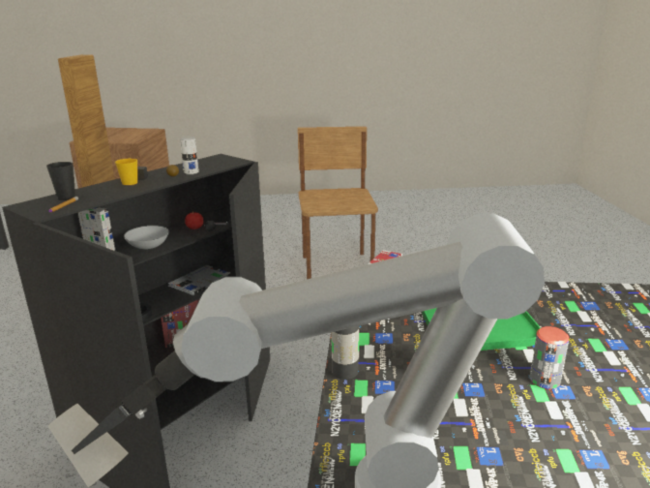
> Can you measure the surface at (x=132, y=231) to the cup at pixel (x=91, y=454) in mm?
Approximately 1308 millimeters
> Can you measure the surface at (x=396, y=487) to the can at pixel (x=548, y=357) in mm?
Approximately 477 millimeters
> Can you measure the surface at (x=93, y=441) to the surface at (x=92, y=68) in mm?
Approximately 2100 millimeters
